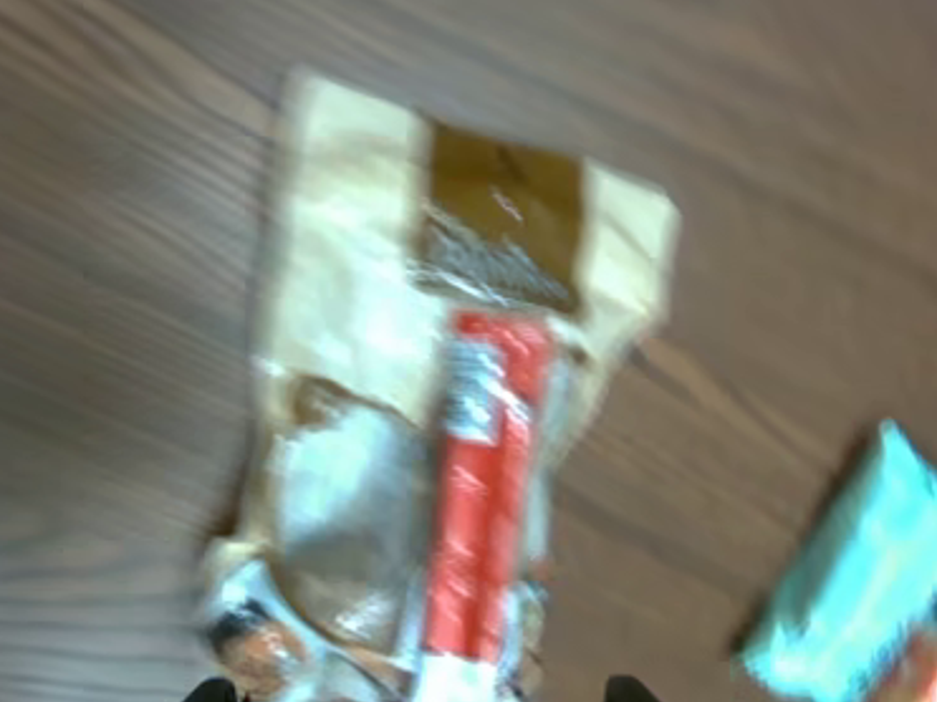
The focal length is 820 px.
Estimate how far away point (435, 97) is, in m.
0.28
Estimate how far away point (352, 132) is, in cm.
27.2
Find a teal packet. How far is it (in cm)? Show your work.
Location: (892, 544)
Endpoints: (793, 700), (936, 474)
Span in pixels = sqrt((936 - 793)**2 + (700 - 474)**2) = 267 px
True span ~ 12.6 cm
Depth = focal length * true span / span in pixels = 820 * 12.6 / 267 = 38.7 cm
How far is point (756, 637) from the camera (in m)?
0.38
